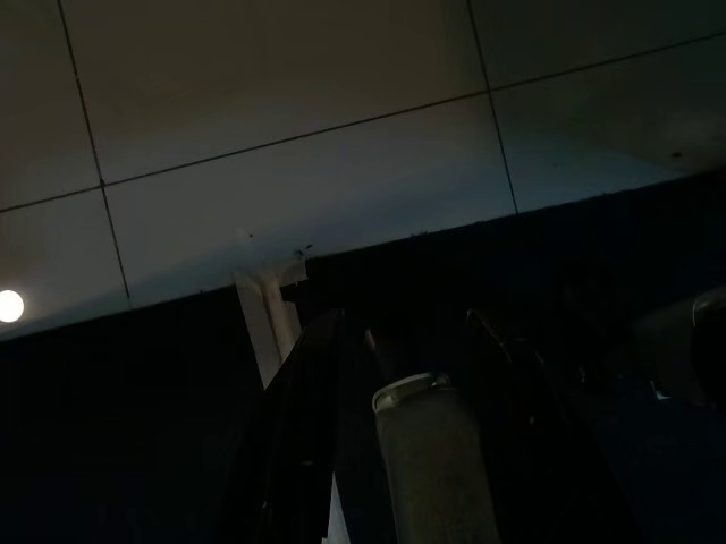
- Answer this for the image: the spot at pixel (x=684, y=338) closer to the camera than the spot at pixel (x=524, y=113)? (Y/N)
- Y
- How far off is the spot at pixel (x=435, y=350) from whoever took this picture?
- Around 60.9 cm
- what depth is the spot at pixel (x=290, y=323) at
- Around 60.8 cm
